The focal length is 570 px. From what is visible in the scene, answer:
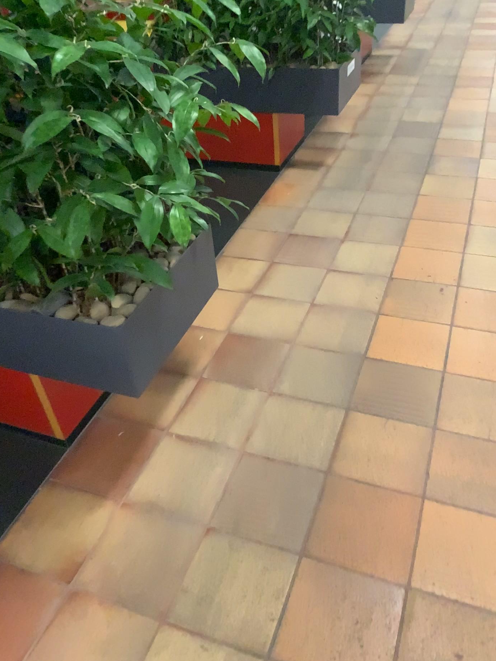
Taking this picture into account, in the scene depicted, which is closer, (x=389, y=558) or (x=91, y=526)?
(x=389, y=558)

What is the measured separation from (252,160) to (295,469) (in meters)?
2.06

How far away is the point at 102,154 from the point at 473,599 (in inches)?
49.1

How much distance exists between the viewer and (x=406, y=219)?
8.67ft

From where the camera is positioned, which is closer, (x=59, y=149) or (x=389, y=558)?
(x=59, y=149)

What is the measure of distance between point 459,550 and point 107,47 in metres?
1.32

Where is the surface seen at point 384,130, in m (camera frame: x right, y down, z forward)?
(0.84, -1.23, 3.52)

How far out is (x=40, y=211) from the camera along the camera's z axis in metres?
1.31

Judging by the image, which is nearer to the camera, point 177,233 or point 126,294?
point 177,233

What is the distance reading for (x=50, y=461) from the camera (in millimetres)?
1681

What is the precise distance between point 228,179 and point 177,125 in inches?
79.2

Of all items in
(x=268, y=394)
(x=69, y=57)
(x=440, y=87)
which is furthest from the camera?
(x=440, y=87)

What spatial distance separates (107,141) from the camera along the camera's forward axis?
120 cm

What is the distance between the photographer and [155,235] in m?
1.11

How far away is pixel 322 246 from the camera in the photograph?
8.22 feet

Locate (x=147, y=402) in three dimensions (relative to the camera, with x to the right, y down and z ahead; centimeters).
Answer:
(-32, 23, 184)

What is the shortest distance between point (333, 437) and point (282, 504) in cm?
27

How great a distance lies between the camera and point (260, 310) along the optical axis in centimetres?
216

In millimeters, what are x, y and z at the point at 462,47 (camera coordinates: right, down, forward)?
(1846, -2437, 4882)

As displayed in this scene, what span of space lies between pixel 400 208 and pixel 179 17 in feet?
5.63

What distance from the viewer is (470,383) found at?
1801 mm

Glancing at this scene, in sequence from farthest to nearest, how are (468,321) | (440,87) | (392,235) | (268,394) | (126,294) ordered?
(440,87), (392,235), (468,321), (268,394), (126,294)

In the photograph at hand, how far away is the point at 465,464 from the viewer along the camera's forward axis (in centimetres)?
156
